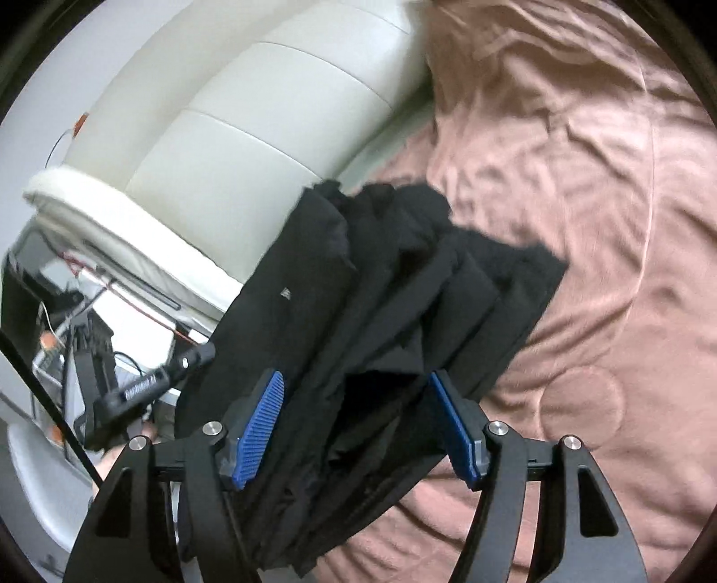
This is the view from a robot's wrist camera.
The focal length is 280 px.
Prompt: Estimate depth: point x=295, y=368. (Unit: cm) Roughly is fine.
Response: 18

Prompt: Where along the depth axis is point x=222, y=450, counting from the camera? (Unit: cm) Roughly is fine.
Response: 7

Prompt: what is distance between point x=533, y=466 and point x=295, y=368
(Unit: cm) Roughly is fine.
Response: 15

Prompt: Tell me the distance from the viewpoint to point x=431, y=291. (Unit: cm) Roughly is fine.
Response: 16

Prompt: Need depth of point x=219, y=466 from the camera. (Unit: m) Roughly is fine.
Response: 0.06

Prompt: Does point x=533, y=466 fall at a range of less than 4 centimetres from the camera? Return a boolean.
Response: False

